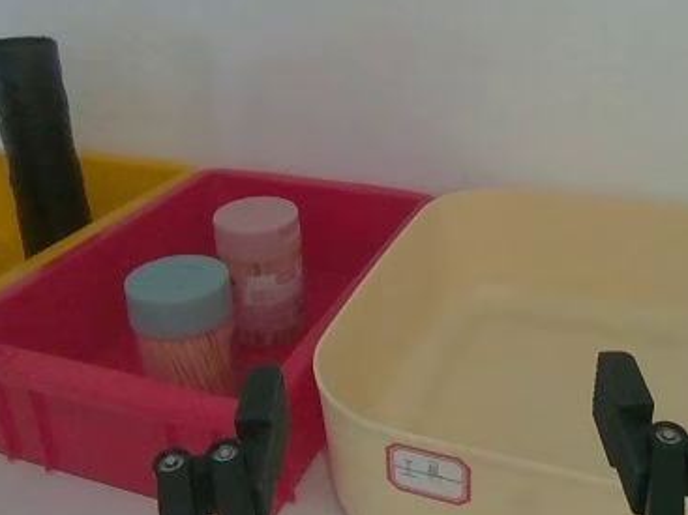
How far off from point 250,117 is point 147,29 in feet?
0.327

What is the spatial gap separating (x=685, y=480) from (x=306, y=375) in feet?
0.655

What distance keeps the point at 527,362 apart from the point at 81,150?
1.318 ft

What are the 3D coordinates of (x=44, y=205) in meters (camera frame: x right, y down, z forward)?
(-0.199, -0.036, 0.510)

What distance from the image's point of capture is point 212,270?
368 mm

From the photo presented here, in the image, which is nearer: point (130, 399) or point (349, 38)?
point (130, 399)

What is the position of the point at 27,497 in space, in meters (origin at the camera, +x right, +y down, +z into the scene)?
(-0.145, 0.110, 0.358)

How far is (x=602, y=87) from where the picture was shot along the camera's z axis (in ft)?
1.434

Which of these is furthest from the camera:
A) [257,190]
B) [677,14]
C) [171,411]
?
[257,190]

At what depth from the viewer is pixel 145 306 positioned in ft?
1.148

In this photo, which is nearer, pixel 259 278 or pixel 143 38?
pixel 259 278

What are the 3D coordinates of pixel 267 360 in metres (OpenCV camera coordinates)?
(-0.043, 0.059, 0.431)

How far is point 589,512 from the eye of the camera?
0.241 meters

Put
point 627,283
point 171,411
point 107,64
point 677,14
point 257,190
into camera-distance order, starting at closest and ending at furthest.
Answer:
point 171,411
point 677,14
point 627,283
point 257,190
point 107,64

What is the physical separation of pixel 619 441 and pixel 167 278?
25.7cm

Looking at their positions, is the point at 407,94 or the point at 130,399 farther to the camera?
the point at 407,94

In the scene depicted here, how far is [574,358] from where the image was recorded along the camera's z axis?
0.419 meters

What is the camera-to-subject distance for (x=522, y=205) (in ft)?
1.503

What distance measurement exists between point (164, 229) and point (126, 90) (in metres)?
0.155

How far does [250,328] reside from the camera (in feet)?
1.430

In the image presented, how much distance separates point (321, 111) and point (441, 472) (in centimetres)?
31.5

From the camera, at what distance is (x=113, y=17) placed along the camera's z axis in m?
0.553

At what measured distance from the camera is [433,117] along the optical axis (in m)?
0.487
